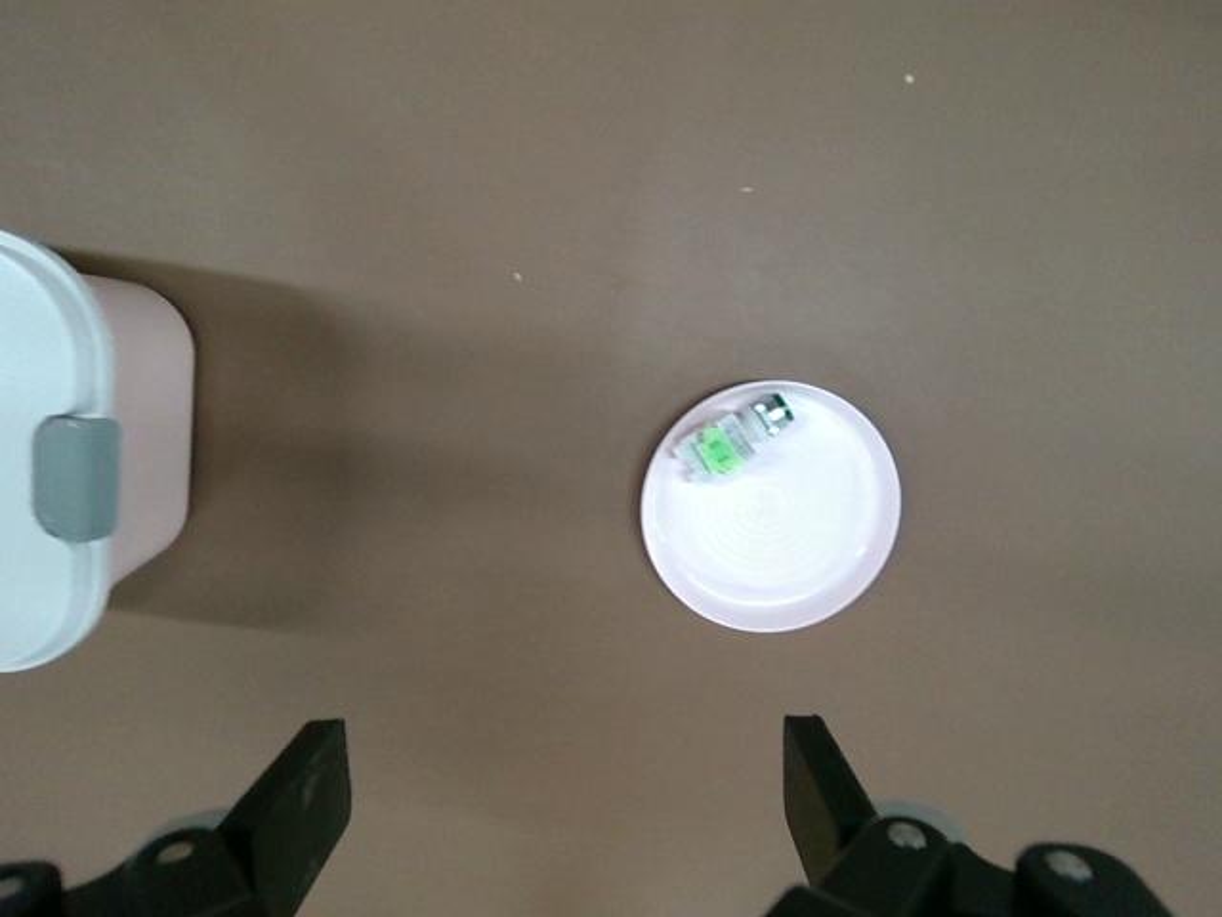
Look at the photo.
Q1. Panning which way, right or left, would bring the box at (48, 342) through the centre of the view before it exits?
A1. Left

Q2. If the box at (48, 342) swapped spots with whatever lies at the centre of the frame, would the centre item head right or left?
A2. Left

